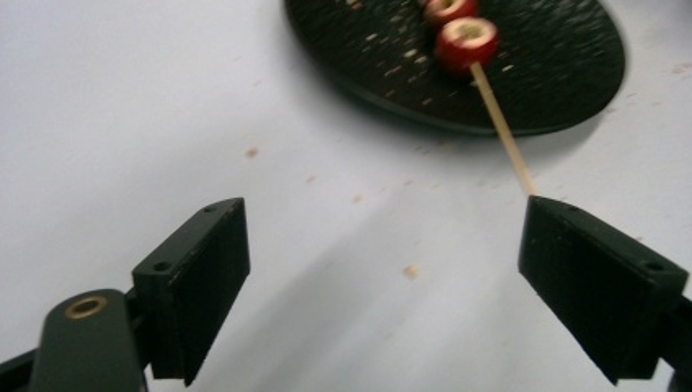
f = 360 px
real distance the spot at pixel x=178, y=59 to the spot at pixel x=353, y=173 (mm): 123
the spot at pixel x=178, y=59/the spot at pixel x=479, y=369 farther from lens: spot at pixel x=178, y=59
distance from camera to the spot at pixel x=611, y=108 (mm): 214
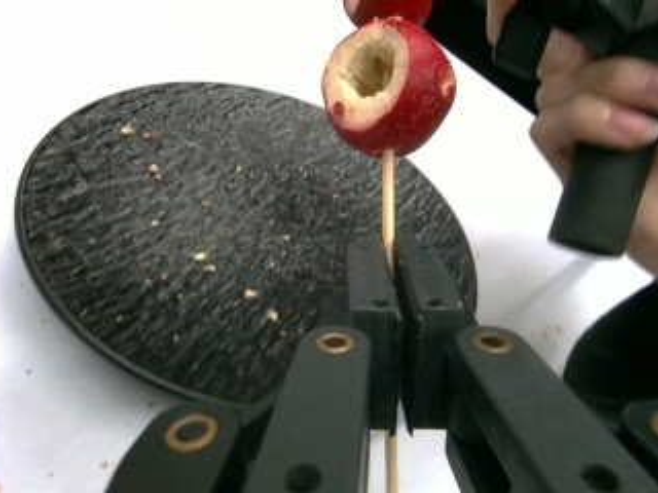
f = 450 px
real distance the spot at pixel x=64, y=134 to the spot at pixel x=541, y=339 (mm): 259
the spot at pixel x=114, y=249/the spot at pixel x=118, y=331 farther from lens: spot at pixel x=114, y=249
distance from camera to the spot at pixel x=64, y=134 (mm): 197
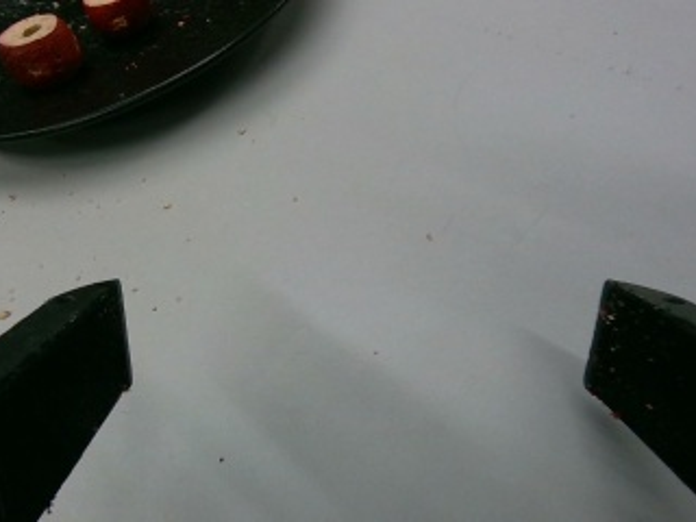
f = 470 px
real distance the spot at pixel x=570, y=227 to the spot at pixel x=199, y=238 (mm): 107
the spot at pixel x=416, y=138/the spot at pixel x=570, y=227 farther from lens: spot at pixel x=416, y=138
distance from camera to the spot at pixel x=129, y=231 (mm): 153
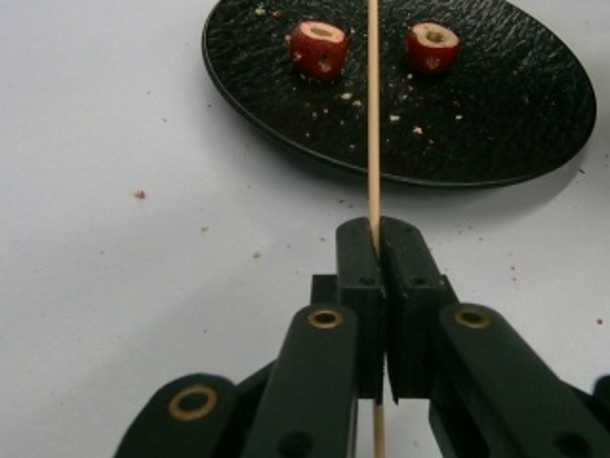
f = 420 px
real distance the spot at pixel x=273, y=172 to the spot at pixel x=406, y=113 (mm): 75
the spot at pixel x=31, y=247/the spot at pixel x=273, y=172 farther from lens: spot at pixel x=273, y=172
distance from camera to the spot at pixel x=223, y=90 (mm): 182
